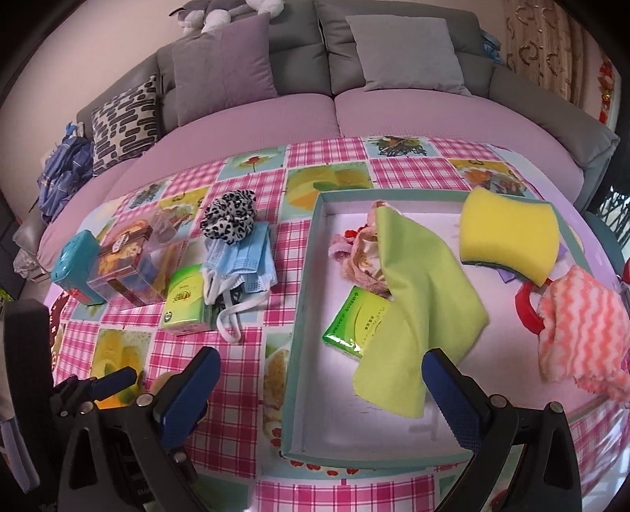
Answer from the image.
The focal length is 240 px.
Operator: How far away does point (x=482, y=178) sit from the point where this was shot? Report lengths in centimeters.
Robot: 26.7 centimeters
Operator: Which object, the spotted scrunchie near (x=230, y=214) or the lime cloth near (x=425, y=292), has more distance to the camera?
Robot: The spotted scrunchie
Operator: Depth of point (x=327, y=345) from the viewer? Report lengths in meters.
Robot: 0.174 meters
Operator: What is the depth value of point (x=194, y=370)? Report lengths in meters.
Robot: 0.083 meters
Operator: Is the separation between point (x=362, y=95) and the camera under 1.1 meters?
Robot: Yes
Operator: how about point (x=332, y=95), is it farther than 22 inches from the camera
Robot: Yes
